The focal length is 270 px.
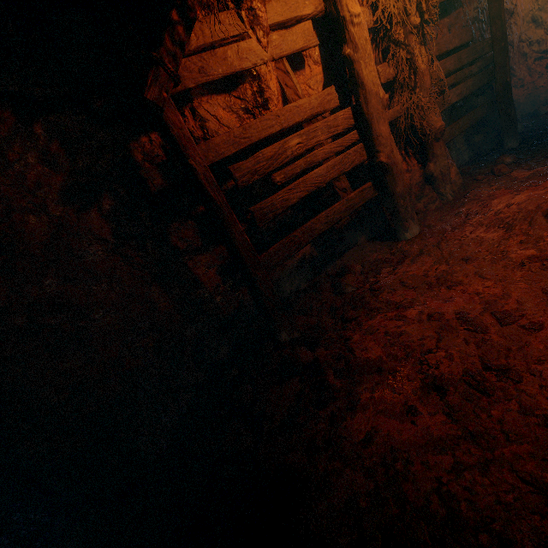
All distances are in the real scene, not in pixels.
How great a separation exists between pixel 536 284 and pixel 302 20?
12.3 feet

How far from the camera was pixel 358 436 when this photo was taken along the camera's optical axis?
1.93 m

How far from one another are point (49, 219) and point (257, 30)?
2.79 m

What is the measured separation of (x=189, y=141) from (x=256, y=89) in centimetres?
120

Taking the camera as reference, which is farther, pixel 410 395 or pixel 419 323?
pixel 419 323

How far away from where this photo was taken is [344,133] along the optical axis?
4.18m

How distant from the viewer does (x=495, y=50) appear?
5105 mm

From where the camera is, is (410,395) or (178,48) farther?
(178,48)

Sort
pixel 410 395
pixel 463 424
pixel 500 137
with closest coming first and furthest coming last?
pixel 463 424
pixel 410 395
pixel 500 137

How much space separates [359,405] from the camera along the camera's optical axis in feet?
6.87

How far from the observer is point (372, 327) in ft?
9.21

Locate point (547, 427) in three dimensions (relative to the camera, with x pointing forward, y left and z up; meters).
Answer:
(1.59, -1.59, -0.89)

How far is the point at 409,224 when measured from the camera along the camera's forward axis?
13.7ft

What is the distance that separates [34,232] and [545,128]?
8838 millimetres

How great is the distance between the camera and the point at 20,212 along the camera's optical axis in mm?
2346

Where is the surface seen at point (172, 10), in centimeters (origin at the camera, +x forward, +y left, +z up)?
(221, 82, 213)

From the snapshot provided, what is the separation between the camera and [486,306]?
256cm

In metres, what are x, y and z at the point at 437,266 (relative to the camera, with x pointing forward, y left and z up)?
(3.44, -2.06, 0.09)

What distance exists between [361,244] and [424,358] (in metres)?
2.81

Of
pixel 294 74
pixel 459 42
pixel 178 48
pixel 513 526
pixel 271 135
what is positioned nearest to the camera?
pixel 513 526

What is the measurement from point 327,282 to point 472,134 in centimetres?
500

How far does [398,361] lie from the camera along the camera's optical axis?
227cm
